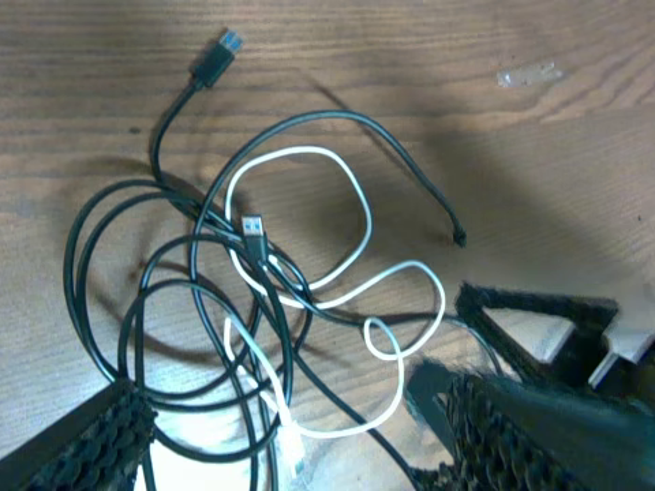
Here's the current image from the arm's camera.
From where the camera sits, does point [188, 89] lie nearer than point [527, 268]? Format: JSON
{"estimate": true}
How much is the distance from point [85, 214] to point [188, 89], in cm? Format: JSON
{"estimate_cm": 10.2}
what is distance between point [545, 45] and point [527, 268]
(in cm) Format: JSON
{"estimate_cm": 21.2}
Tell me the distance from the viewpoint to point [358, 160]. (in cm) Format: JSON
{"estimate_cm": 33.4}
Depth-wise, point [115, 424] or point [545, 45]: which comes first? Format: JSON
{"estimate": "point [115, 424]"}
